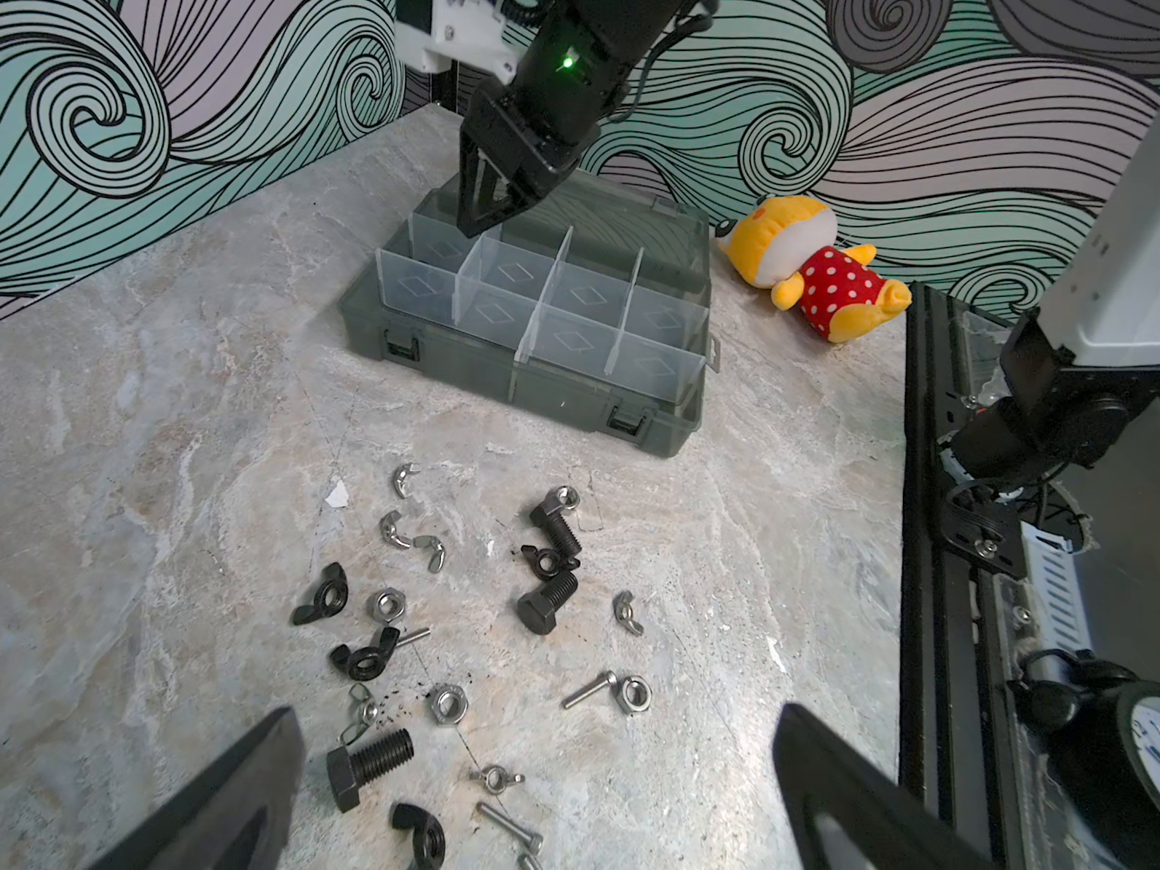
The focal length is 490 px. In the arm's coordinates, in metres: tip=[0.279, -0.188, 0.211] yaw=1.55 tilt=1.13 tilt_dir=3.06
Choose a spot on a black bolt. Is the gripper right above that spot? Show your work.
Black bolt: pixel (352, 771)
Going straight down, the gripper lands at: (492, 798)
Offset right in the image ~ -0.071 m
Offset up in the image ~ 0.010 m
Image right, in the arm's axes = (cos(yaw), sin(yaw)) = (cos(1.55), sin(1.55)) = (0.021, 1.000)
Image up, in the arm's axes = (-sin(yaw), cos(yaw)) = (-1.000, 0.021)
Move = offset right * image right + offset up * image up = -0.071 * (0.021, 1.000) + 0.010 * (-1.000, 0.021) = (-0.011, -0.071) m
Goal = tip + move = (0.279, -0.188) + (-0.011, -0.071) = (0.268, -0.259) m
Length of the move = sqrt((-0.011)**2 + (-0.071)**2) = 0.072 m
Lined up (within 0.02 m)? 0.072 >= 0.02, so no
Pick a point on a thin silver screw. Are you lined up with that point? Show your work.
Thin silver screw: pixel (604, 680)
Going straight down, the gripper lands at: (492, 798)
Offset right in the image ~ 0.066 m
Offset up in the image ~ 0.056 m
Image right, in the arm's axes = (cos(yaw), sin(yaw)) = (cos(1.55), sin(1.55)) = (0.021, 1.000)
Image up, in the arm's axes = (-sin(yaw), cos(yaw)) = (-1.000, 0.021)
Move = offset right * image right + offset up * image up = 0.066 * (0.021, 1.000) + 0.056 * (-1.000, 0.021) = (-0.055, 0.067) m
Goal = tip + move = (0.279, -0.188) + (-0.055, 0.067) = (0.224, -0.121) m
Length of the move = sqrt((-0.055)**2 + 0.067**2) = 0.087 m
Lined up (within 0.02 m)? 0.087 >= 0.02, so no
